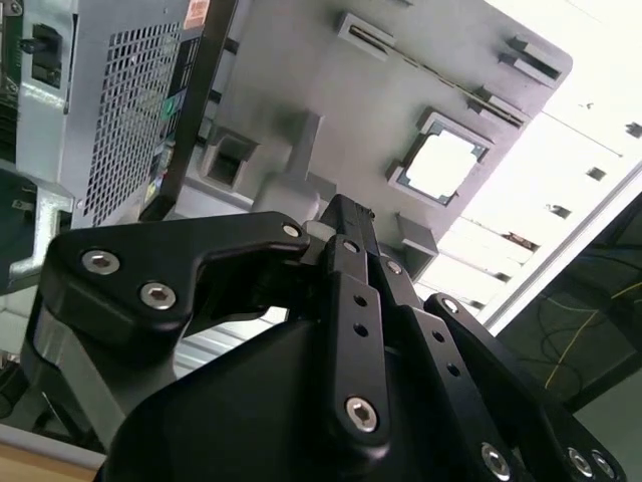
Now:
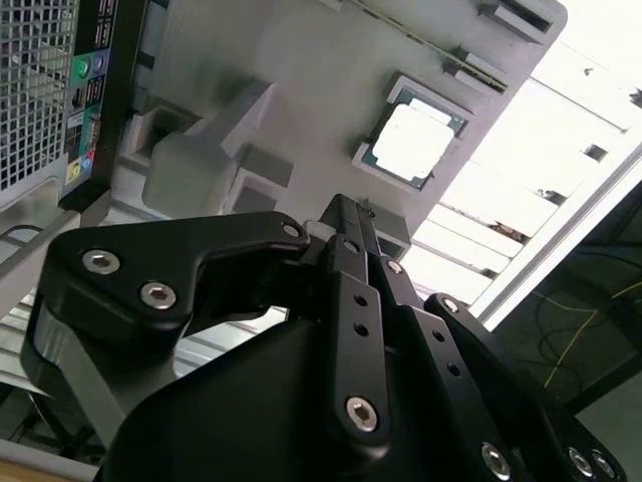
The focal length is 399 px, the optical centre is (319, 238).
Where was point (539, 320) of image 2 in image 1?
[540, 320]
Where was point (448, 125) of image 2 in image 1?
[472, 152]
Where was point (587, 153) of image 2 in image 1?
[589, 173]
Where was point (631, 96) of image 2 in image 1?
[627, 127]
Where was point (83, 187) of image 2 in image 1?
[155, 203]
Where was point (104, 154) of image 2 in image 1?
[172, 174]
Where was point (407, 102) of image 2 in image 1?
[438, 133]
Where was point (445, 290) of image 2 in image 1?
[464, 292]
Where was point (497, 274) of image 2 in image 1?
[509, 278]
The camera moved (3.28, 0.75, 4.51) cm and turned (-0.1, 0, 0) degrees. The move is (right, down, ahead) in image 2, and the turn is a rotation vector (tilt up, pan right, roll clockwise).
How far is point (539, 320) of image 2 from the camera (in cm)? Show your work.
Match in image 1: (540, 320)
Lens distortion: small
With the camera's turn undone = (540, 320) rotated by (0.1, 0, 0) degrees = (540, 319)
Shift in x = 540 − 539 = 1 px, too small to triangulate
Depth ≈ 141.2 cm
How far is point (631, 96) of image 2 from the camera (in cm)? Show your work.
Match in image 1: (627, 127)
Lens distortion: small
With the camera's turn undone = (627, 127) rotated by (0.1, 0, 0) degrees = (627, 126)
Shift in y = 126 − 96 = 30 px
Pixels from centre = 126 − 238 = -112 px
Depth = (focal length × move down − pixels from centre × move ahead) ÷ shift = (399 × 0.75 − (-112) × 4.51) ÷ 30 = (299.25 − (-505.12)) ÷ 30 = 804.37 ÷ 30 = 26.8 cm
